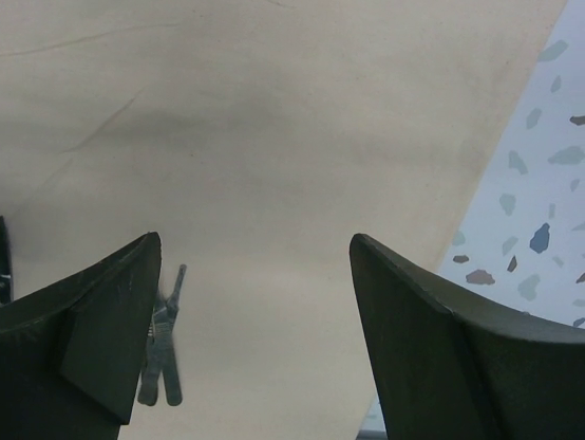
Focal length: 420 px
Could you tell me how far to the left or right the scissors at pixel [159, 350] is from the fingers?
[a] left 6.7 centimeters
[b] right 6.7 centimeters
a
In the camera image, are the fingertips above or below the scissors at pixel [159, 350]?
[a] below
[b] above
b
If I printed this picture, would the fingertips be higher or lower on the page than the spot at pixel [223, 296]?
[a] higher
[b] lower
a
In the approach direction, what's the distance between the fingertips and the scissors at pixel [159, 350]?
1.7 centimeters
